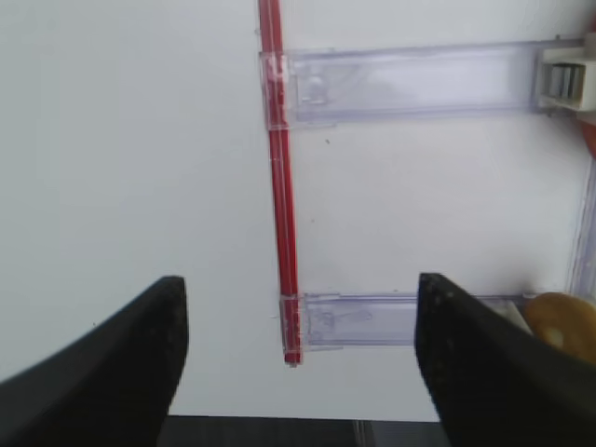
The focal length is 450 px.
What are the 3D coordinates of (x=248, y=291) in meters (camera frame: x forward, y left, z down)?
(0.280, 0.031, 0.055)

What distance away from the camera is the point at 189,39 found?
229mm

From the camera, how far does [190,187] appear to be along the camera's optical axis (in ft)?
0.845

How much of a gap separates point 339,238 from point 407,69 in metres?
0.099

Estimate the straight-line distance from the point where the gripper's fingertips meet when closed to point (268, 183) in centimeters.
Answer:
13.9

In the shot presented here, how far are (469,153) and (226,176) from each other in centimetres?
13.0

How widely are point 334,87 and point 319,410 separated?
0.215 meters

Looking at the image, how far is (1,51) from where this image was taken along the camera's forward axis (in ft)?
0.781

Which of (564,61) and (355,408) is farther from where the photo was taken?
(355,408)

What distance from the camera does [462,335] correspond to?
0.307 ft

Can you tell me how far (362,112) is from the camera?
0.770 feet

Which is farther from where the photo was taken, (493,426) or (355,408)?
(355,408)

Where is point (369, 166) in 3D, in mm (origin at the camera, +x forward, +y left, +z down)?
(245, -38, -19)

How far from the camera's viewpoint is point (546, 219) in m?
0.249

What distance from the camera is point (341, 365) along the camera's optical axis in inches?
11.63

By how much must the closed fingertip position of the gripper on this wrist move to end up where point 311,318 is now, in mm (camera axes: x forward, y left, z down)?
(162, -7, 44)

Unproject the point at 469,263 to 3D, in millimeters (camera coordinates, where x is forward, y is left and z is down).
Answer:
(262, -97, 35)

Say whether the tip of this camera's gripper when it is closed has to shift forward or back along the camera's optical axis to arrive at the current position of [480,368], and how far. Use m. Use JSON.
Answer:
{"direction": "back", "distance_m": 0.035}

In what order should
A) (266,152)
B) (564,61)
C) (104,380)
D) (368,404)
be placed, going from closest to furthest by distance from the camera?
(104,380) → (564,61) → (266,152) → (368,404)

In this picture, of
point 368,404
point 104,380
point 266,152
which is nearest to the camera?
point 104,380

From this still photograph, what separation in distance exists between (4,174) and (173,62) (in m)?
0.123

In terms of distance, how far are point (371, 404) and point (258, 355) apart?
3.25 inches

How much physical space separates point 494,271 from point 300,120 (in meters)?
0.141

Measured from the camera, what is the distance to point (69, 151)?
0.255m

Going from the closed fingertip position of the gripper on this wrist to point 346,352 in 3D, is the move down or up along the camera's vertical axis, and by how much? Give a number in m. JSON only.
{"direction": "down", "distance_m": 0.068}

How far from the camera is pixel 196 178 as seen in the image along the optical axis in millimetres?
255

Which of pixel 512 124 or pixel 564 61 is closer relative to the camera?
pixel 564 61
